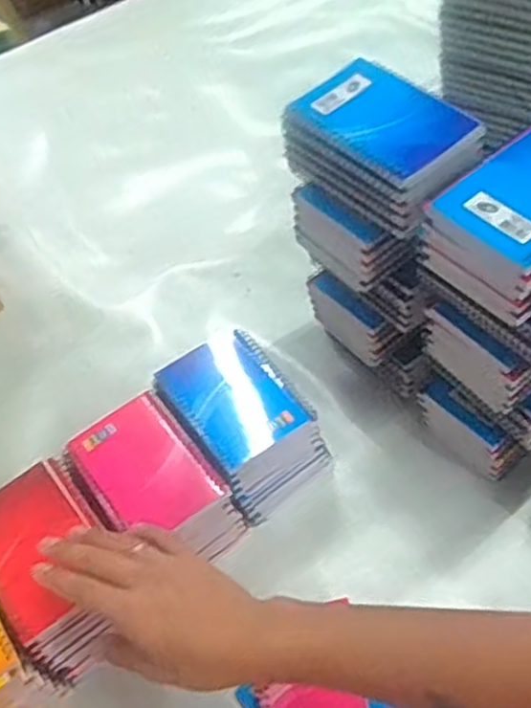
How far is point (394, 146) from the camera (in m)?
0.551
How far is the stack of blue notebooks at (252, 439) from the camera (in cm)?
68.9
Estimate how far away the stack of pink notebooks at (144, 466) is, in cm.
65.1
